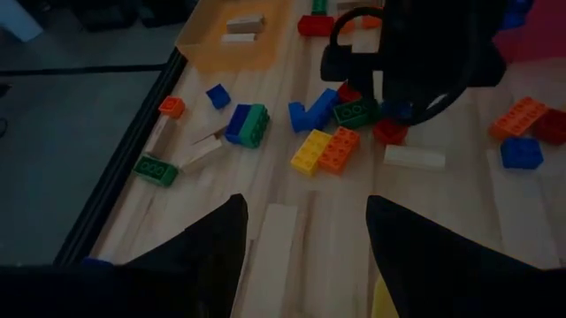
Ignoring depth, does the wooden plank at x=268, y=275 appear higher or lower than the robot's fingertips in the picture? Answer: lower
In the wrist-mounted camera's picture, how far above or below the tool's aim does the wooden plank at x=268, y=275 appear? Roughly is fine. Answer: 19cm down
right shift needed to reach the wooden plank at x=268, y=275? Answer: no
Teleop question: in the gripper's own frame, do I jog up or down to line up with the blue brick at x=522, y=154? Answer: down
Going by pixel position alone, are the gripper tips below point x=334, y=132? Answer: yes
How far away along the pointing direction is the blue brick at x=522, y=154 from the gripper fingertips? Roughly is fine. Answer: 22cm
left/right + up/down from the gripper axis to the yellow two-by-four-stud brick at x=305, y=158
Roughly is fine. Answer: 2cm right, 8cm down
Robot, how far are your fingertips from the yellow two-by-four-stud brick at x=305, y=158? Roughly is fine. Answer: 29cm
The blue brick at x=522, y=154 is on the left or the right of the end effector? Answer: right
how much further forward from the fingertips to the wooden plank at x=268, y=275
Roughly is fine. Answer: 18cm
